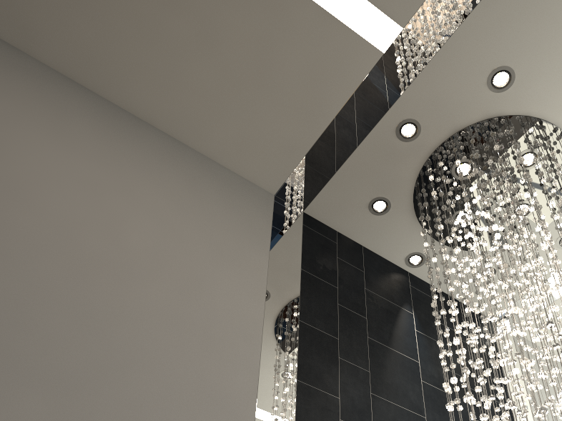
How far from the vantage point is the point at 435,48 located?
4.68 meters

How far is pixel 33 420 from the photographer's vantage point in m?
2.86

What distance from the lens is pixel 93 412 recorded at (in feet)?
10.1

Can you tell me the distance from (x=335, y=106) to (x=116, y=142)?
5.36ft

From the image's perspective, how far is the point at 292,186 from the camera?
540cm

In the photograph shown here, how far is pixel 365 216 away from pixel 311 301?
1.13 metres

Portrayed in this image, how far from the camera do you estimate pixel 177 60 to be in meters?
4.81

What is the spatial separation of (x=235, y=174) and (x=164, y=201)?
2.99 ft

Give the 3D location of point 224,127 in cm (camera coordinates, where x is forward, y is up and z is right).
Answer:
(510, 61, -44)

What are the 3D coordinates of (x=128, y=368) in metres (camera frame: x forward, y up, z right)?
(3.39, -0.87, -0.87)

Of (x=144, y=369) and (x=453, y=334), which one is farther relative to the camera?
(x=453, y=334)

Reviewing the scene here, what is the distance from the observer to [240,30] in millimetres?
4665

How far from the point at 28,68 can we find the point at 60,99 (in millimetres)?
299

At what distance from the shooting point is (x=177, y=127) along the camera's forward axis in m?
5.12

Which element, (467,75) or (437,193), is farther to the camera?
(437,193)

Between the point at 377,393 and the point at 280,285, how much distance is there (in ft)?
3.60

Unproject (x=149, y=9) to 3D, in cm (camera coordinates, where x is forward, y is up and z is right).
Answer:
(461, 130, -88)

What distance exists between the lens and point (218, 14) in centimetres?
461

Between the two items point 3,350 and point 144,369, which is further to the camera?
point 144,369

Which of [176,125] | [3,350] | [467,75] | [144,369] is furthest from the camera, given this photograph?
[176,125]

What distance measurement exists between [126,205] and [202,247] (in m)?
0.58

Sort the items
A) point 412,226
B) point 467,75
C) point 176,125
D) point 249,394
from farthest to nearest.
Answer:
point 412,226 → point 176,125 → point 467,75 → point 249,394

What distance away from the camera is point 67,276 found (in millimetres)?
3613
